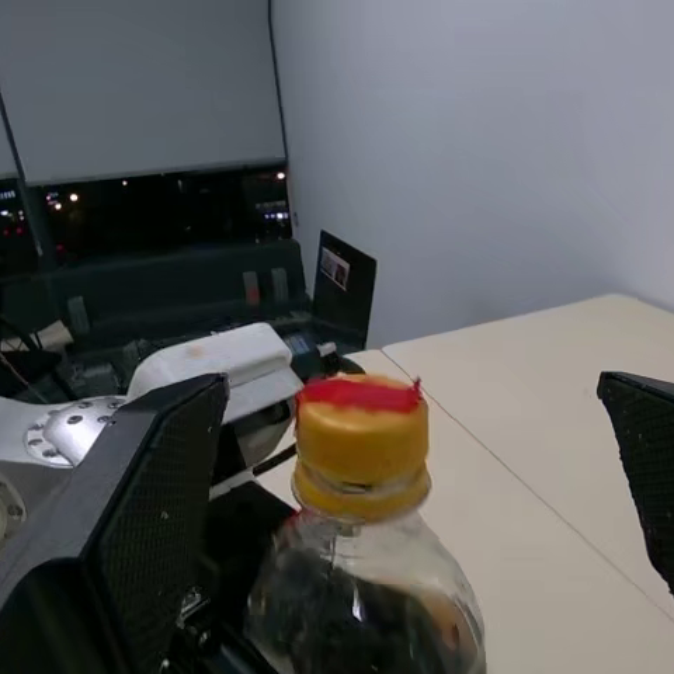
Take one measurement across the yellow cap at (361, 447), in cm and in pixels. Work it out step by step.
Physical size ≈ 2.5 cm
Endpoints: (298, 447), (427, 447)
Size in pixels = 427 - 298 = 129 px
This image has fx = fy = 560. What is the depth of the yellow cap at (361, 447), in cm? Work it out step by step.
Distance = focal length · physical size / size in pixels = 560 · 2.5 / 129 = 10.9 cm
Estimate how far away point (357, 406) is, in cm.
10.4
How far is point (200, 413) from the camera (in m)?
0.089
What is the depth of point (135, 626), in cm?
6.5
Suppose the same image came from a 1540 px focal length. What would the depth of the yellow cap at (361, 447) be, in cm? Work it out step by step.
Distance = focal length · physical size / size in pixels = 1540 · 2.5 / 129 = 29.8 cm
